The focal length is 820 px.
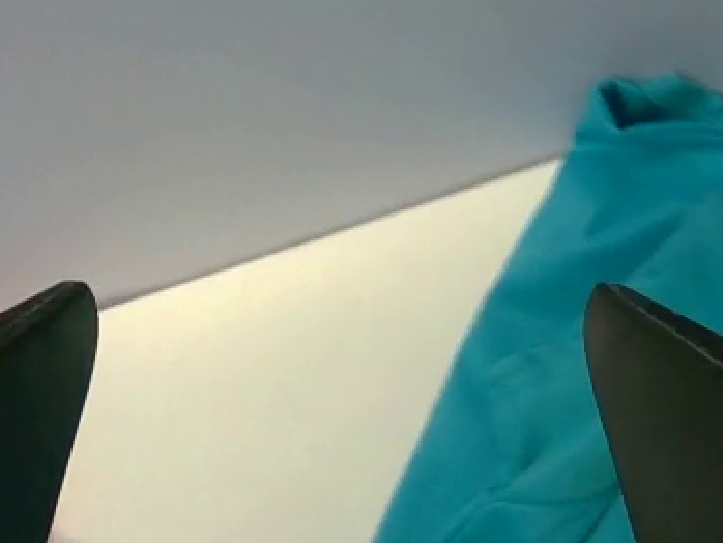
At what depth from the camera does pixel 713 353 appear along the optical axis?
10.5cm

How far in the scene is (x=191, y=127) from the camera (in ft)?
1.189

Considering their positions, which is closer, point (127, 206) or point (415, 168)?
point (415, 168)

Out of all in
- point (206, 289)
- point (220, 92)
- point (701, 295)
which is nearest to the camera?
point (701, 295)

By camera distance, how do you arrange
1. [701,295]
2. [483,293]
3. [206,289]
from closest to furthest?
[701,295] → [483,293] → [206,289]

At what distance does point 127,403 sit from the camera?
0.538m

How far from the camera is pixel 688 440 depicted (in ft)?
0.345

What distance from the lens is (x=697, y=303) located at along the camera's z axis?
29.8cm

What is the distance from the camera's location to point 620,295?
132 millimetres

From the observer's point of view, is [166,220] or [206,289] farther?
[206,289]

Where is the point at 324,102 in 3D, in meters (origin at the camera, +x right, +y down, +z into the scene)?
(-0.016, -0.072, 0.342)

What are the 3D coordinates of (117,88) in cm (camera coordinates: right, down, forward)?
(-10.3, -7.7, 33.5)

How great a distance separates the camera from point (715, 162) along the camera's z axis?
1.033ft

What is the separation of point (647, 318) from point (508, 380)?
23.6 centimetres

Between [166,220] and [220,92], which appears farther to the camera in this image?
[166,220]

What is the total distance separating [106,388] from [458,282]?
283mm

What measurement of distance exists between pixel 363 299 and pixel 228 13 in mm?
187

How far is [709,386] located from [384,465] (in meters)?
0.301

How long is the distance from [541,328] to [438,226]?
0.093 meters

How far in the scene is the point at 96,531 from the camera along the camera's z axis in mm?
513

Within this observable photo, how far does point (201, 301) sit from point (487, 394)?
0.230m

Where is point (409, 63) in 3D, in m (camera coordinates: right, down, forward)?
(0.019, -0.082, 0.315)

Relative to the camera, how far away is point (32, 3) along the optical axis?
0.284m
